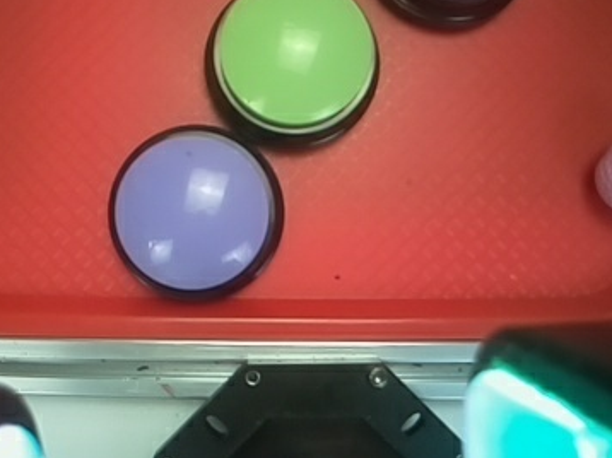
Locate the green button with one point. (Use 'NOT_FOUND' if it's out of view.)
column 293, row 60
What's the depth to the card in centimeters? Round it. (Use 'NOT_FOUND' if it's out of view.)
NOT_FOUND
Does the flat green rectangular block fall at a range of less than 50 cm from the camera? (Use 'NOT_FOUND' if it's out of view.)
NOT_FOUND
